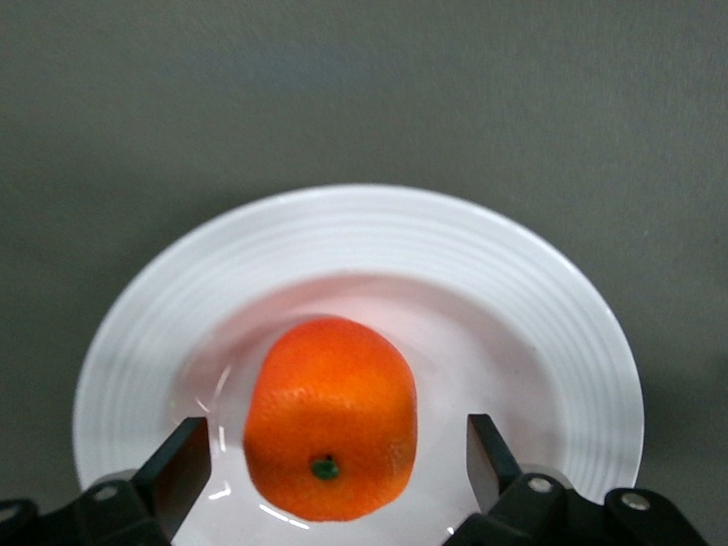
**Q: distance between the plate at (341, 228) and the orange at (330, 422)?**
About 0.064m

**Tell me if the orange would slide into a 0.03m opening without touching the sides. Reply YES or NO.**
NO

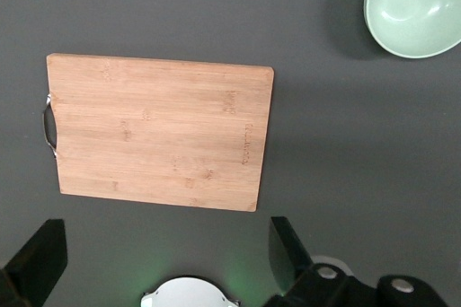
**Tell me if the wooden cutting board would slide into a 0.64m opening without touching the sides. Reply YES or NO.**
YES

